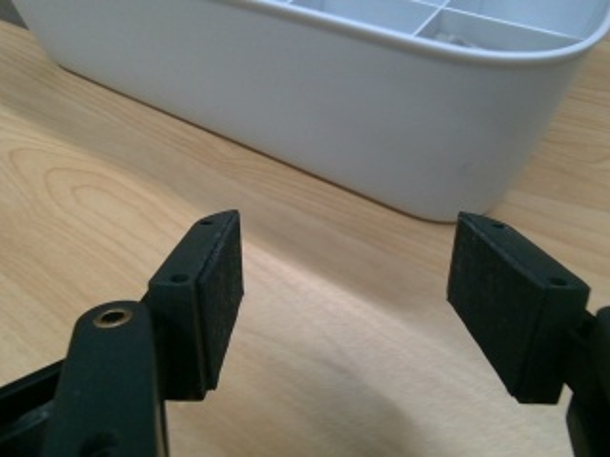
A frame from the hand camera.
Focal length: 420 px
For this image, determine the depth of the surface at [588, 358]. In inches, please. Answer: Around 2.6 in.
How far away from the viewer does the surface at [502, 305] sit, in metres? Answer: It's 0.081 m away.
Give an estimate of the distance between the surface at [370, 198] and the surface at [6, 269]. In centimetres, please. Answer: Estimated: 15.3 cm.
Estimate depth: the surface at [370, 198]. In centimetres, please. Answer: I'd estimate 18.5 cm.
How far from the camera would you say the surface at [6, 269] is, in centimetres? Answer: Around 16.7 cm.
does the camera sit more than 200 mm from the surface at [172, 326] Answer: no
